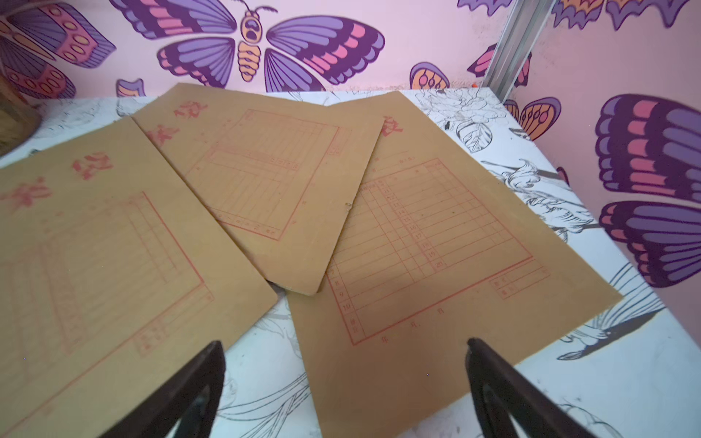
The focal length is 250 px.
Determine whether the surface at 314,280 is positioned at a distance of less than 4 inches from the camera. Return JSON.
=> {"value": false}
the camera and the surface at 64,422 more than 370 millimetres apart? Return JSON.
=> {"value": false}
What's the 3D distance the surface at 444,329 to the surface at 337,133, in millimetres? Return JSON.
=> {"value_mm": 232}
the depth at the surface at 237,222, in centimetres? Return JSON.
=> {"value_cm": 23.2}
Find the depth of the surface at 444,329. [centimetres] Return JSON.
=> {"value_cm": 17.8}
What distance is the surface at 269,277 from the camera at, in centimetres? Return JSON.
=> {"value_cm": 19.9}
